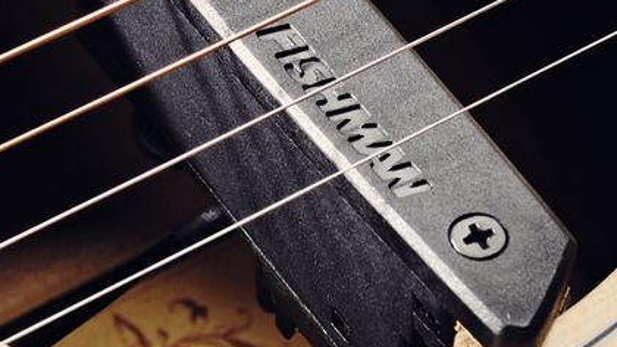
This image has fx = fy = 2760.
Q1. What would the fishman logo text located at <344, 111> measure tip to tip (millimeters)?
A1. 24 millimeters

Q2. When you look at this picture and think about how far things are from the camera, which would you say is nearer, the fishman logo text located at <344, 111> or the soundhole located at <539, 125>?
[1] the fishman logo text [2] the soundhole
A2. 1

Q3. What's the camera's distance to the black pickup housing located at <359, 216>?
[1] 191 millimeters [2] 680 millimeters [3] 445 millimeters [4] 292 millimeters
A3. 4

